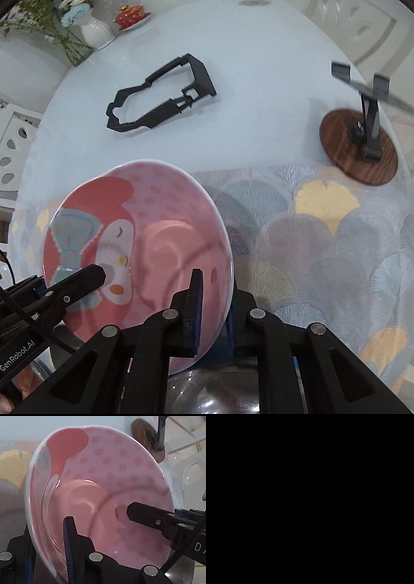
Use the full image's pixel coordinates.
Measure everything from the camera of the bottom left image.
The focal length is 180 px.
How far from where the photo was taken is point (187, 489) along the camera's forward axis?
411mm

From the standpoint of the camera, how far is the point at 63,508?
0.16m

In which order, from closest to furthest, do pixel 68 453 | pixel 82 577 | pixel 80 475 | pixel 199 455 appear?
pixel 82 577
pixel 68 453
pixel 80 475
pixel 199 455

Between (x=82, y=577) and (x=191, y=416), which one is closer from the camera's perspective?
(x=82, y=577)

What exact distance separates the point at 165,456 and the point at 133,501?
20.7 centimetres

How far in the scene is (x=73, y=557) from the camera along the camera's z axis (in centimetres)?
8.4

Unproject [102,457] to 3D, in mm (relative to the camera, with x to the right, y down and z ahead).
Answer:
(0, -39, 163)

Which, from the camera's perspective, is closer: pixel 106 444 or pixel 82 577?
pixel 82 577

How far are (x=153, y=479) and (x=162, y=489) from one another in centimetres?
1.3

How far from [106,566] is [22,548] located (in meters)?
0.04

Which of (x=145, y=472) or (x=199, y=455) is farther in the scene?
(x=199, y=455)

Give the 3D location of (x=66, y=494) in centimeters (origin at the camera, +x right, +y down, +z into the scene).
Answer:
(-3.4, -0.5, 16.5)

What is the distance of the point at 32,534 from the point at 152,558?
0.12m

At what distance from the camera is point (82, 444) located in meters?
0.14

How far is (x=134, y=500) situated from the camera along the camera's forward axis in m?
0.18

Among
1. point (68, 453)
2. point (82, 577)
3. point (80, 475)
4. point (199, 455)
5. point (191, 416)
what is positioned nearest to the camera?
point (82, 577)

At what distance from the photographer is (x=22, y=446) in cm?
16.0

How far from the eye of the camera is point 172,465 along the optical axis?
14.04 inches

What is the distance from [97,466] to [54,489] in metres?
0.05

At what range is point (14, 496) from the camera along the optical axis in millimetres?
148

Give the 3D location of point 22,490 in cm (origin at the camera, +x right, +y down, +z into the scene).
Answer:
(-7.4, -0.8, 15.3)

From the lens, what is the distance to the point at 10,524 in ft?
0.47

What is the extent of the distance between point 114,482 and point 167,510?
0.202ft
